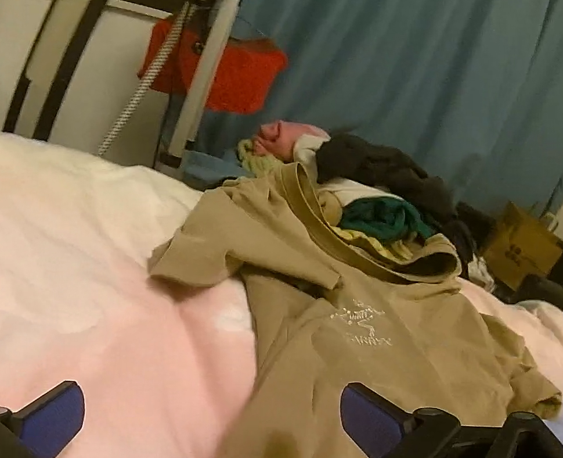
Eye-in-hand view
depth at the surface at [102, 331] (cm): 21.9
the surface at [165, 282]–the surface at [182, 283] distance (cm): 1.3
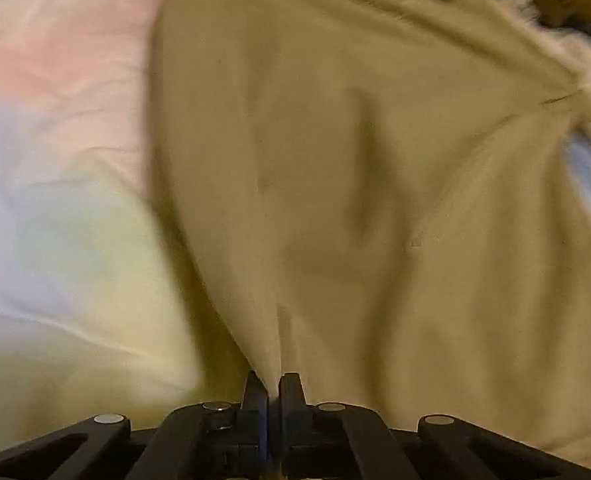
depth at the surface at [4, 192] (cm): 19.8
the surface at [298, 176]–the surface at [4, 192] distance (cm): 15.1
